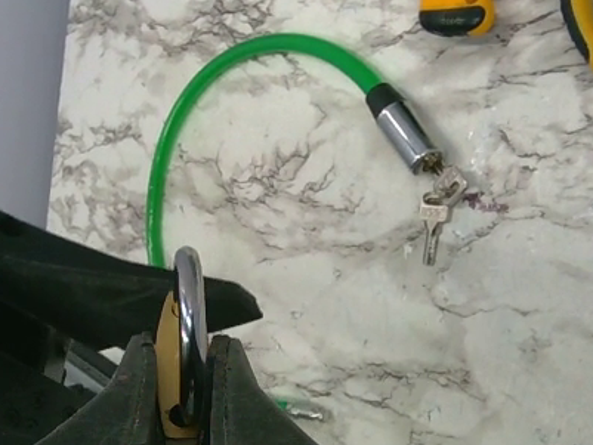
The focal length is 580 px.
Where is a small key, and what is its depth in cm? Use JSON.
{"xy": [434, 209], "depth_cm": 32.4}
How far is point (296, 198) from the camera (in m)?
0.40
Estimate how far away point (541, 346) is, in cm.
28.3
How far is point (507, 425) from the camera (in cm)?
29.6
